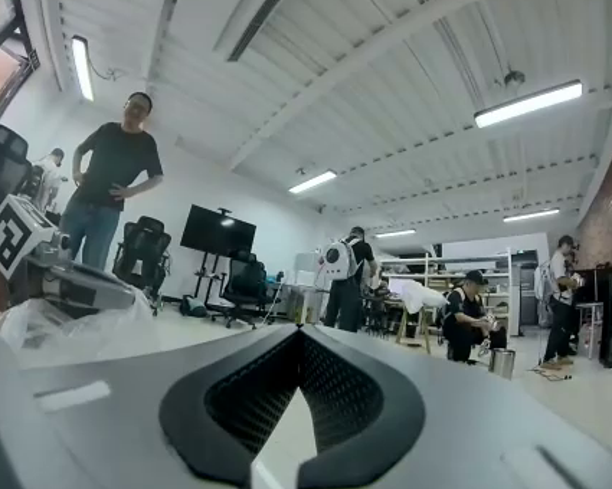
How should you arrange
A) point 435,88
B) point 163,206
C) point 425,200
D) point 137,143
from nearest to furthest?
point 137,143
point 435,88
point 163,206
point 425,200

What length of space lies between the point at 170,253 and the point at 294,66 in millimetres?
3350

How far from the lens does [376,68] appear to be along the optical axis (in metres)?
1.795

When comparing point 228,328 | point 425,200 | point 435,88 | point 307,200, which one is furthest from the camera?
point 307,200

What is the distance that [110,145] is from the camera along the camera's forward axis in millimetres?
1119

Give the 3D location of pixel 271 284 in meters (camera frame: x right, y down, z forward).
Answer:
(-0.674, 0.780, 4.207)

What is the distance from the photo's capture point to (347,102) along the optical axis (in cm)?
233.6

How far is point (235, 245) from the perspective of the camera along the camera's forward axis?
3.719m

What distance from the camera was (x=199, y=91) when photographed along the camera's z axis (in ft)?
7.751

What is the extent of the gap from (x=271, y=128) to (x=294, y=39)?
1.325 m

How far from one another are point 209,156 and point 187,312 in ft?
9.671

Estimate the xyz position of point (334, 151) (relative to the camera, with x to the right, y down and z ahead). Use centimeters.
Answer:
(48.1, -153.1, 336.9)

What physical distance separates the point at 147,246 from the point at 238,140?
92.15 inches

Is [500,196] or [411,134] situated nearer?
[411,134]

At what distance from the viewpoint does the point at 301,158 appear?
146.60 inches

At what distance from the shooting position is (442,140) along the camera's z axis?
253.6 centimetres

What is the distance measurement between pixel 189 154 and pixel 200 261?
2055 millimetres

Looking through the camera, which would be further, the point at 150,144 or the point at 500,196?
the point at 500,196

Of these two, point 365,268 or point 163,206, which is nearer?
point 365,268

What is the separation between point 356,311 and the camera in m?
2.386

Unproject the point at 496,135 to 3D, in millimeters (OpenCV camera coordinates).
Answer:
(2390, -1300, 1997)

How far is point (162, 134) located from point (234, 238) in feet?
8.038

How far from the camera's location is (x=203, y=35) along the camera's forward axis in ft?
5.064
